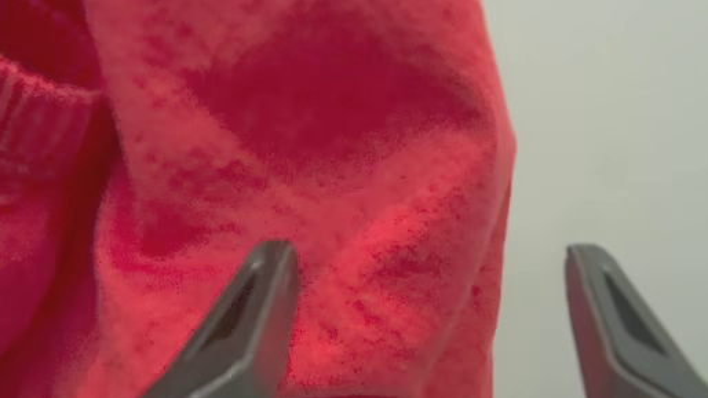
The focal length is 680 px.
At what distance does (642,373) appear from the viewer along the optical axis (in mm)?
79

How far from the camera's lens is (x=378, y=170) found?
0.114 m

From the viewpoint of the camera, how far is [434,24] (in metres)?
0.108

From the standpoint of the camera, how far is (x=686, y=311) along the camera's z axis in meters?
0.624

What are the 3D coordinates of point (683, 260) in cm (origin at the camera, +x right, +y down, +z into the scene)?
(31.1, 5.9, 61.0)

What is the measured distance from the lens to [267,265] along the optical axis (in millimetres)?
102

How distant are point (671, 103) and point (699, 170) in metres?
0.066

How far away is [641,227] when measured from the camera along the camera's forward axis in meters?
0.614

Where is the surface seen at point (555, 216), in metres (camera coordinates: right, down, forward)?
(0.196, 0.018, 0.640)

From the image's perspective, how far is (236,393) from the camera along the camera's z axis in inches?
3.26

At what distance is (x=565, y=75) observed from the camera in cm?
59.4
